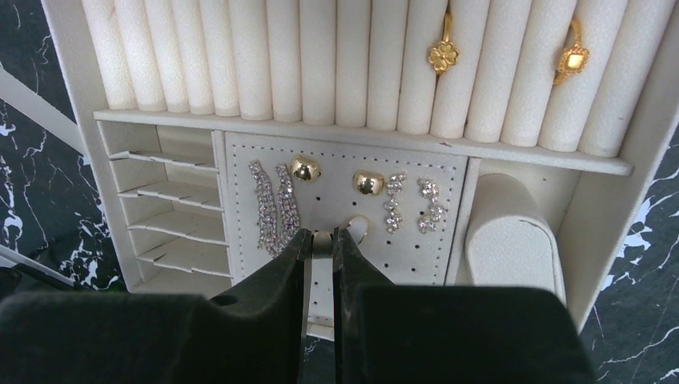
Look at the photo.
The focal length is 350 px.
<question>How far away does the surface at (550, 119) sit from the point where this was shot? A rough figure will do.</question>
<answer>0.12 metres</answer>
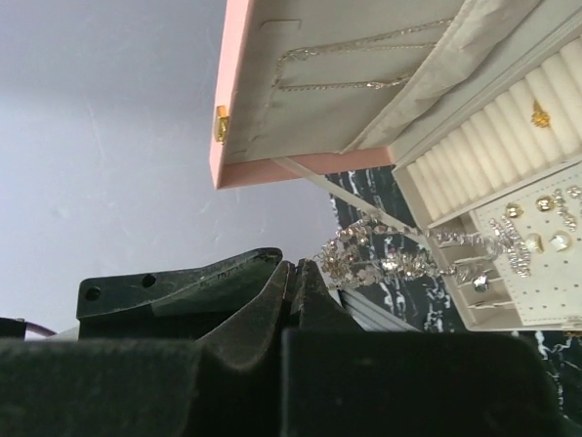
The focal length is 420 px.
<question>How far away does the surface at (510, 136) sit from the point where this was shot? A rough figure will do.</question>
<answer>0.28 metres</answer>
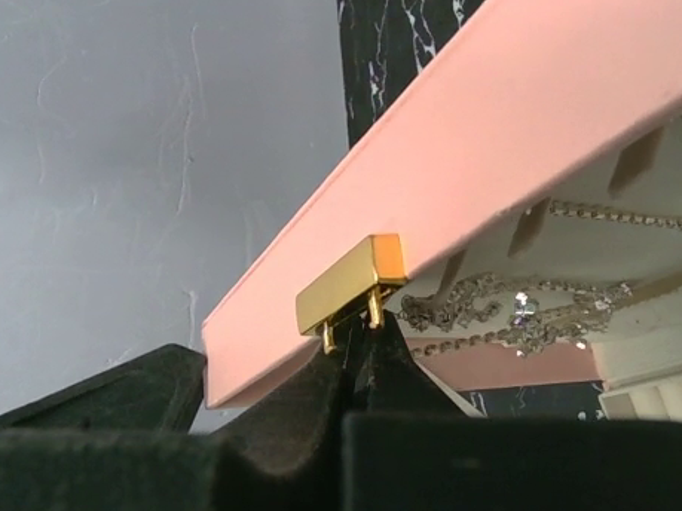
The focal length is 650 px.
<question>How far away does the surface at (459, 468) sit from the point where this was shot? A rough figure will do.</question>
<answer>0.03 metres</answer>
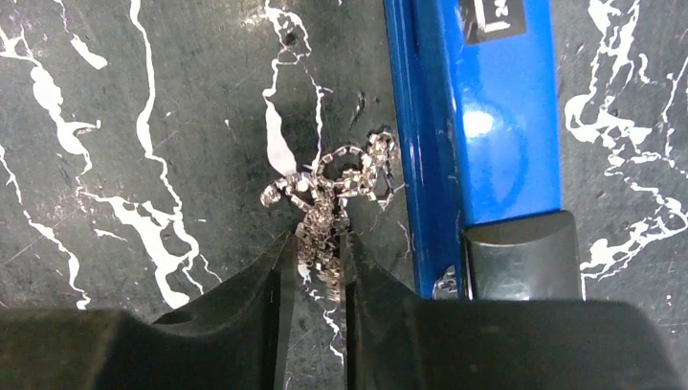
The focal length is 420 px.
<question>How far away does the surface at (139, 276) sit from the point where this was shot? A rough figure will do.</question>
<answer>0.16 metres</answer>
